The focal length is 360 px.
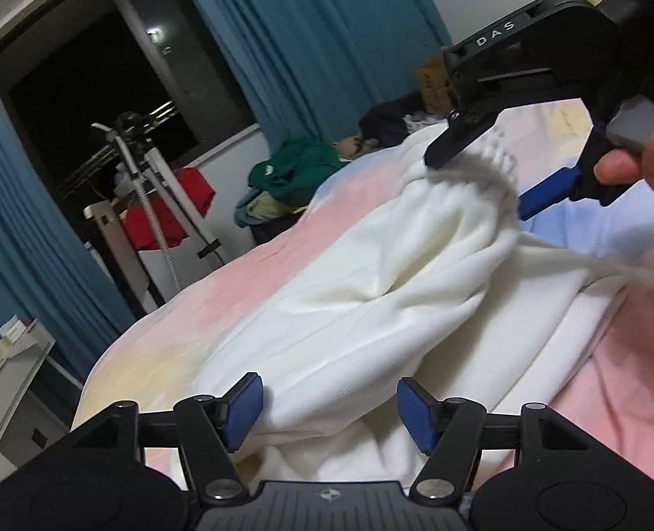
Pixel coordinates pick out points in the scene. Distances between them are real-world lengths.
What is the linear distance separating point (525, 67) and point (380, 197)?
44.9 centimetres

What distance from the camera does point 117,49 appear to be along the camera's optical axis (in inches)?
63.36

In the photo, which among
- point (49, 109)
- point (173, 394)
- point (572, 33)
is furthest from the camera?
point (49, 109)

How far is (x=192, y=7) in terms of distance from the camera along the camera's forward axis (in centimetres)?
160.3

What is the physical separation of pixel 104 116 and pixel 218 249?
4.511 feet

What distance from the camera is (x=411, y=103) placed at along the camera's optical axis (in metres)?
1.94

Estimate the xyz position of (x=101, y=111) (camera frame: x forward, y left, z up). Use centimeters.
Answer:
(173.6, 134.5, 95.3)

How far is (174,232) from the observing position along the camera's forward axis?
1395 millimetres

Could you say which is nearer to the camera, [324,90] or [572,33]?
[572,33]

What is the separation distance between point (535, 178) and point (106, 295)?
1914 millimetres

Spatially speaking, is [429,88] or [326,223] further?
[429,88]

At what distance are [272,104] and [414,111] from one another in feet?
2.67

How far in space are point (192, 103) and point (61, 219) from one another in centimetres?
94.4

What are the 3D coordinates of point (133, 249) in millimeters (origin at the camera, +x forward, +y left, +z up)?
(1271, 749, 73)

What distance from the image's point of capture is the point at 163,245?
3.930 feet

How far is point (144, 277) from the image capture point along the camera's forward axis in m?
1.26

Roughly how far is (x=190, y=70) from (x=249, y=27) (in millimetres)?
422

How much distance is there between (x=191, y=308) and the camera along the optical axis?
561 mm

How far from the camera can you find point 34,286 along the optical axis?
1.49 metres

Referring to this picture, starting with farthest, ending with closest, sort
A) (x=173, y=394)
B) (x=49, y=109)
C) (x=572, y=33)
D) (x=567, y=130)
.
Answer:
(x=49, y=109) > (x=567, y=130) > (x=173, y=394) > (x=572, y=33)

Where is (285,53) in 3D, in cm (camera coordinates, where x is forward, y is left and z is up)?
(166.9, 21.8, 111.8)

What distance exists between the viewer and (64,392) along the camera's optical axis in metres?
1.62

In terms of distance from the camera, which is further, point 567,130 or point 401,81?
point 401,81
